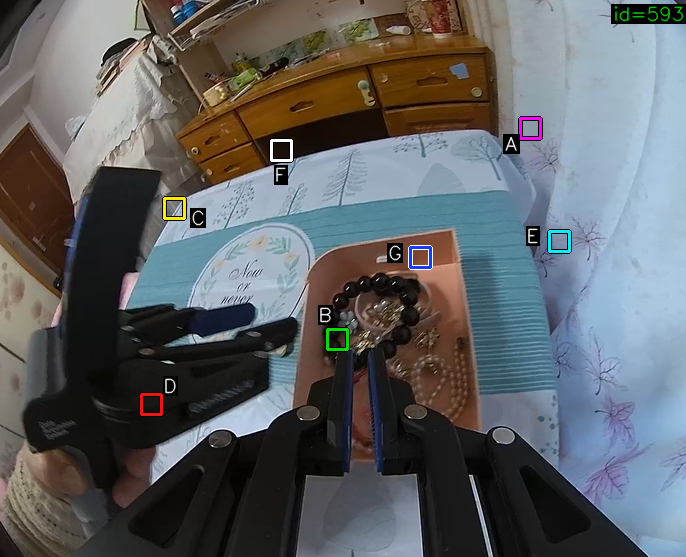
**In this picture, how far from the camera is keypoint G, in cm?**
25.9

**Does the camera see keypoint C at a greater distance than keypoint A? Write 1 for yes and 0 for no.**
1

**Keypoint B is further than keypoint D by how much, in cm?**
17.5

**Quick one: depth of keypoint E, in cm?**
38.7

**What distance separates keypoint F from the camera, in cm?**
98.2

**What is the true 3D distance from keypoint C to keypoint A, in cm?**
138.4

